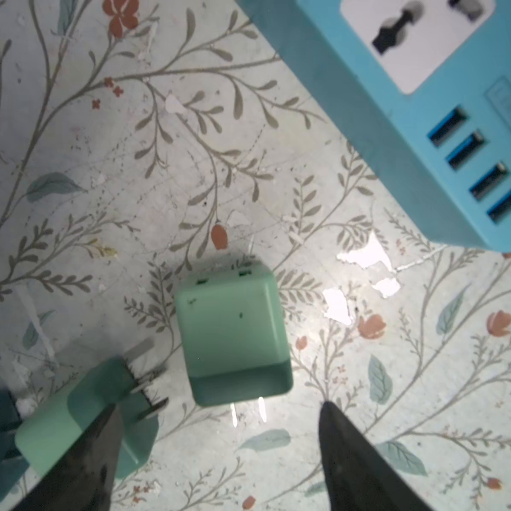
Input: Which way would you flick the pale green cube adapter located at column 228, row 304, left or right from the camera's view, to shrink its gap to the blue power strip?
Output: Right.
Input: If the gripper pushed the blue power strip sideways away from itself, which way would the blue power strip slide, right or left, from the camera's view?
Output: Right.
